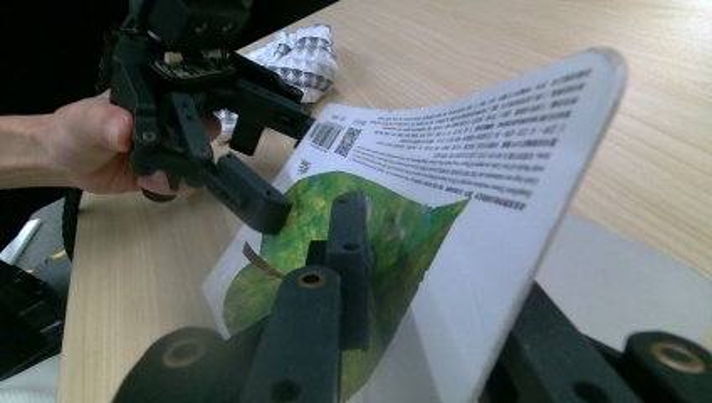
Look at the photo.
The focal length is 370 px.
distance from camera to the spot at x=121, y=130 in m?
0.181 m
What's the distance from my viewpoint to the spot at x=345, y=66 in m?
0.367 m
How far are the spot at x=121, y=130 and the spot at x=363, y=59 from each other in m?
0.248 m
